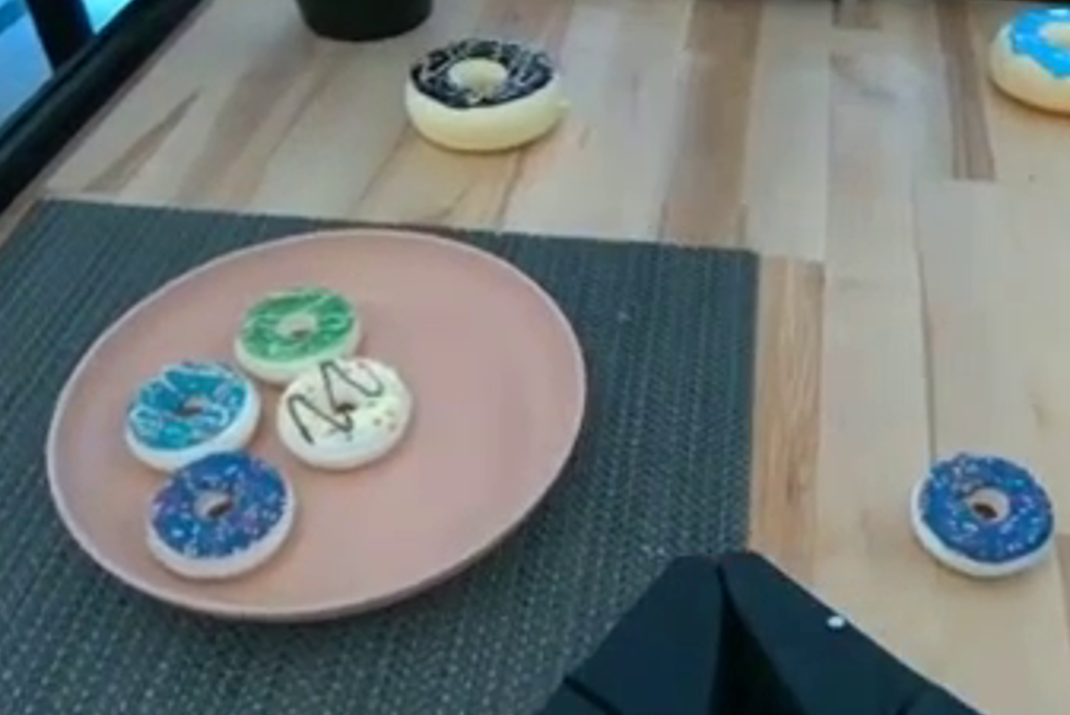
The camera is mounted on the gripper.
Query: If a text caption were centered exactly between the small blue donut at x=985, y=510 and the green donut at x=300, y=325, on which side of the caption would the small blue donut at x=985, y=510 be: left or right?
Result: Right
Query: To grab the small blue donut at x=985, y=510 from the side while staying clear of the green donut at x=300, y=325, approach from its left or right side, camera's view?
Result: Right
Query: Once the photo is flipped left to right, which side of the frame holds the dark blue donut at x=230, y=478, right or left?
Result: Right
